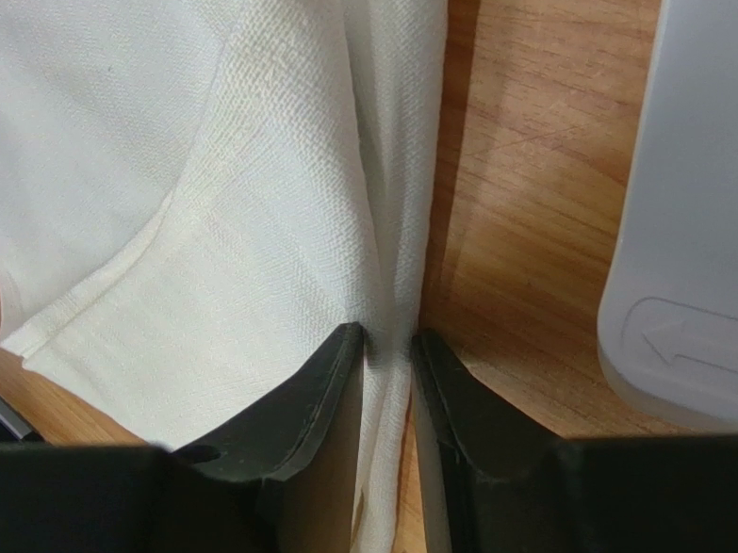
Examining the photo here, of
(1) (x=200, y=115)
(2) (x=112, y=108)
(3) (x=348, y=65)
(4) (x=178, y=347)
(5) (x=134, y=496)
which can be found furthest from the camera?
(4) (x=178, y=347)

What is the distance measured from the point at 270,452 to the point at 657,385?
5.3 cm

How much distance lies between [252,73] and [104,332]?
0.172 m

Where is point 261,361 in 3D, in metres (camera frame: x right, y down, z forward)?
(-0.034, 0.027, 0.195)

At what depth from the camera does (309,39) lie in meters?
0.118

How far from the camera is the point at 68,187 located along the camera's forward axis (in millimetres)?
232

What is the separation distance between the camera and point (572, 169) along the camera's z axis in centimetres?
10.7

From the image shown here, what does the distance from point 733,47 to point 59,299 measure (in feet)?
0.917

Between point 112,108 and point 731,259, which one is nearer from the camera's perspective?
point 731,259

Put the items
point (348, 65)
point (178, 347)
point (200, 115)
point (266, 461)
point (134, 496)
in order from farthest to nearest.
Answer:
point (178, 347), point (200, 115), point (348, 65), point (266, 461), point (134, 496)

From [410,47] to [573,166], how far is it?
37 mm

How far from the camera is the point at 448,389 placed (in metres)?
0.100

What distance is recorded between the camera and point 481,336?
0.139 meters

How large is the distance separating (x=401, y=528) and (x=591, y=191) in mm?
139

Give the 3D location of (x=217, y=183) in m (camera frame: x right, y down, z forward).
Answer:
(-0.040, -0.025, 0.164)

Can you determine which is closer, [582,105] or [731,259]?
[731,259]

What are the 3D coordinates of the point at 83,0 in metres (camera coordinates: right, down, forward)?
(-0.081, -0.078, 0.173)

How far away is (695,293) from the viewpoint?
8.0 centimetres

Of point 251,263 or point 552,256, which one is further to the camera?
point 251,263

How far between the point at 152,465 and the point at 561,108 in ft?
0.300

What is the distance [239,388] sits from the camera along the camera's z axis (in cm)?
21.3

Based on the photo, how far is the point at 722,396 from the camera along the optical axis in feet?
0.255

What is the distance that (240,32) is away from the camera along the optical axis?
12.5 cm
